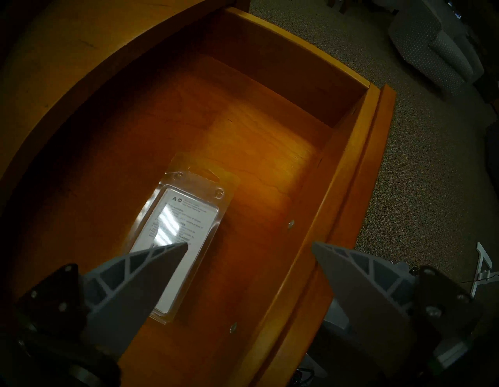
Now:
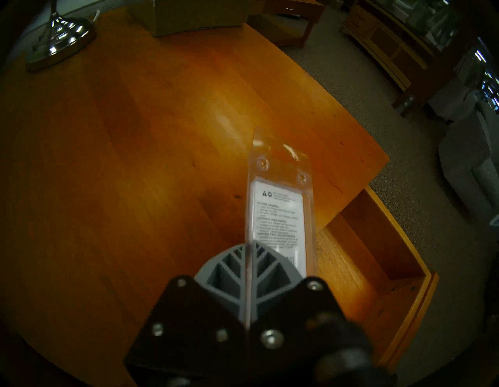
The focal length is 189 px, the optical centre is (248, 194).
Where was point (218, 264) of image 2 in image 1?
on the gripper
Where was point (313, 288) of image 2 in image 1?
on the gripper
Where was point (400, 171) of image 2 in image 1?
[354, 63]
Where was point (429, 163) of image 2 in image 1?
[384, 50]
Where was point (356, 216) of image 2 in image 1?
[250, 60]
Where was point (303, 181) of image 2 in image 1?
moved
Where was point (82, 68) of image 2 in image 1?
out of view
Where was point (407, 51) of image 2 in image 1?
out of view
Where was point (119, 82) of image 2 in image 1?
out of view
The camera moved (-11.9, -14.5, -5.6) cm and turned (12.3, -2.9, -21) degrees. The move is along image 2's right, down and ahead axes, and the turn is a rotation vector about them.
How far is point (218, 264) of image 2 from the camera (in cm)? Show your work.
Match in image 1: it moves with the camera, so can't triangulate
Estimated depth ≈ 9.3 cm
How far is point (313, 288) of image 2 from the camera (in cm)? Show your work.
Match in image 1: it moves with the camera, so can't triangulate
Estimated depth ≈ 7.2 cm
